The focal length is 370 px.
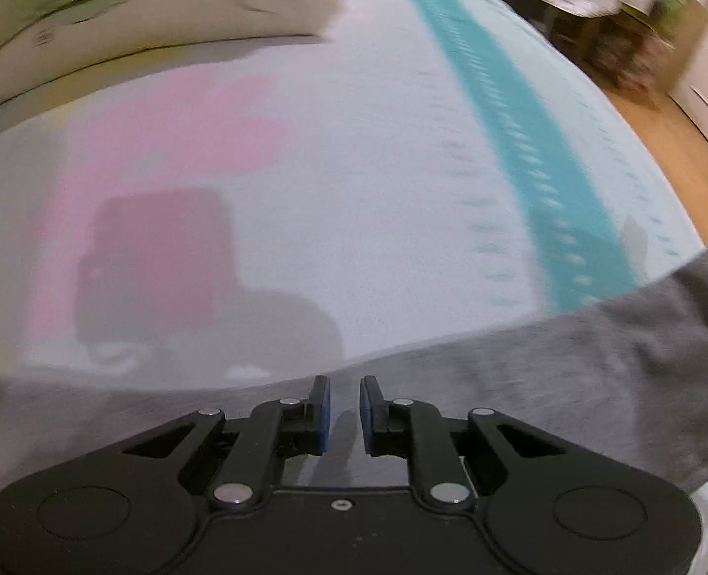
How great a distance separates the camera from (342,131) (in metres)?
0.304

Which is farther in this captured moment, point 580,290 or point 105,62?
point 105,62

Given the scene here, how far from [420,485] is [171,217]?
0.811 ft

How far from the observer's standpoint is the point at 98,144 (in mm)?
288

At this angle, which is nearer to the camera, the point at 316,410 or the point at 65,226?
the point at 316,410

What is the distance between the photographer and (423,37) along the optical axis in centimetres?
44.0

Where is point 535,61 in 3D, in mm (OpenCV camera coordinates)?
(279, -349, 449)

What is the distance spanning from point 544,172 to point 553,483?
319mm

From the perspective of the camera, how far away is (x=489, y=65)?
0.413 metres

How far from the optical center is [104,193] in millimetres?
254

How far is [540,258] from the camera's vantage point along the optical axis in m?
0.255

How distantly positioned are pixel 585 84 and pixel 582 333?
0.466 metres

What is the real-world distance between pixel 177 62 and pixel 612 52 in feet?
6.527

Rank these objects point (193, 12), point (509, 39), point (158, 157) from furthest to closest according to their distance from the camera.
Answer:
1. point (509, 39)
2. point (193, 12)
3. point (158, 157)

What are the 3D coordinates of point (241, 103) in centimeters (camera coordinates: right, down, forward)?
(-10.6, -18.0, 32.1)

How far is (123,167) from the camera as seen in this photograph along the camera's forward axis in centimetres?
26.9

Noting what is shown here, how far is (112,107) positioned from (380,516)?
0.455 metres

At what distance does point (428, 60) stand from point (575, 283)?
0.323 metres

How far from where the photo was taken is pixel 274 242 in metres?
0.240

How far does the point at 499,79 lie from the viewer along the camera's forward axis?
393mm

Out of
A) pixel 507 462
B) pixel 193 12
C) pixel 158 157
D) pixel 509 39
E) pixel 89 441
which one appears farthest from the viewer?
pixel 509 39

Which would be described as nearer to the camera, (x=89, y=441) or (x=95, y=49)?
(x=89, y=441)

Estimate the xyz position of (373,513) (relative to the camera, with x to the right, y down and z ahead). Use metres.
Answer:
(0.004, 0.038, 0.056)
